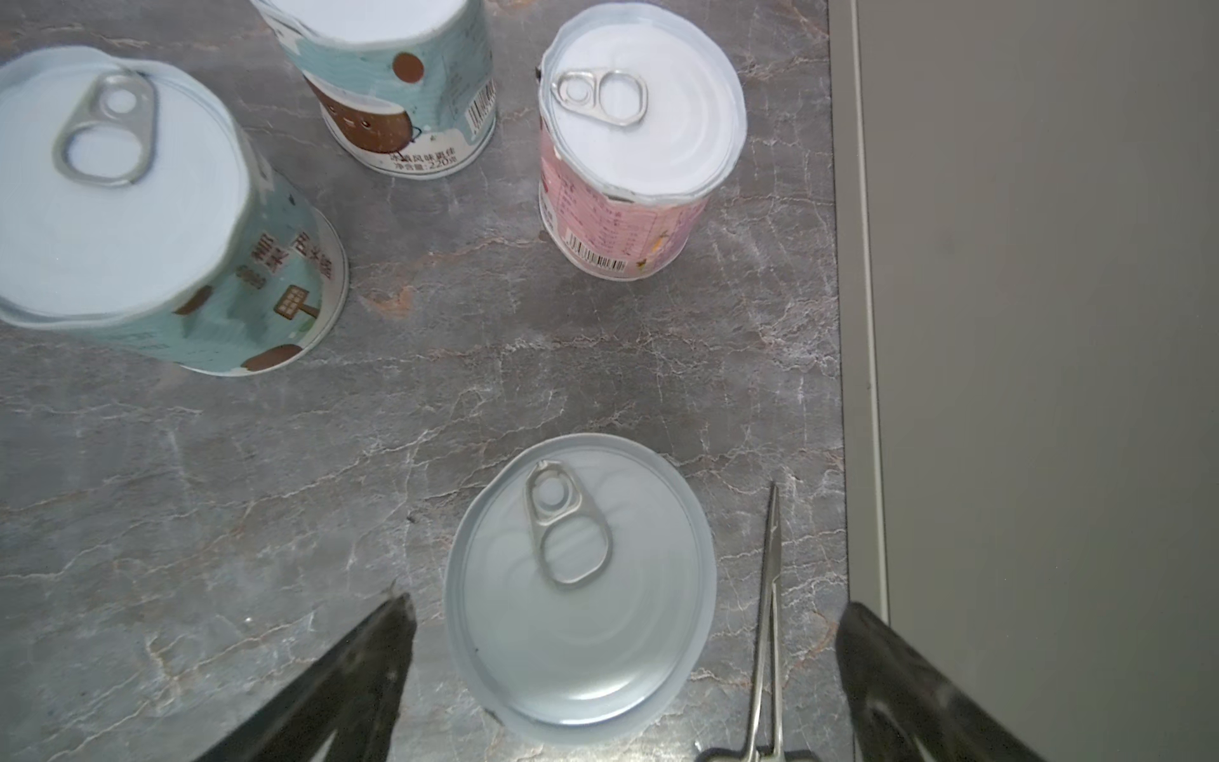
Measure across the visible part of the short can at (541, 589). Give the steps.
Real size ≈ 7.5 cm
Endpoints: (444, 589), (716, 589)
Size in pixels = 716 - 444 = 272 px
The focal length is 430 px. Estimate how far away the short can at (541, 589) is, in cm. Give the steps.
Depth = focal length * real size / size in pixels = 430 * 7.5 / 272 = 11.9 cm
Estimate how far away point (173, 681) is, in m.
0.144
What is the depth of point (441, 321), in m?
0.181
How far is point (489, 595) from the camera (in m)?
0.113
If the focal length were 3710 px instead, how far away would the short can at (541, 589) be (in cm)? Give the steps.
Depth = focal length * real size / size in pixels = 3710 * 7.5 / 272 = 102.3 cm
